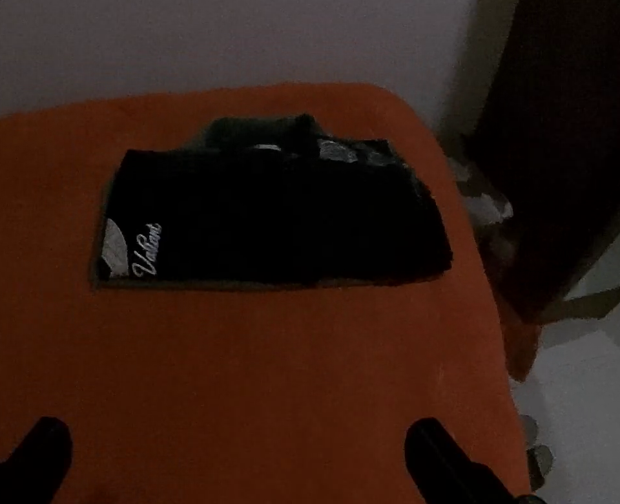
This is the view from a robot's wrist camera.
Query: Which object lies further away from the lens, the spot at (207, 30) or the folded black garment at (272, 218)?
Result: spot at (207, 30)
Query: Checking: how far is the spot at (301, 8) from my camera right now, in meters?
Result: 0.925
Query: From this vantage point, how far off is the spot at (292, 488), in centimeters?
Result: 42.8
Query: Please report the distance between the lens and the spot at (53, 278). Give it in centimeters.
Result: 56.2
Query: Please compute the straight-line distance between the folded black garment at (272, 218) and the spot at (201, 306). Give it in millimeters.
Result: 177
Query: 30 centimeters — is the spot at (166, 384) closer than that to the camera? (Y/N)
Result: N
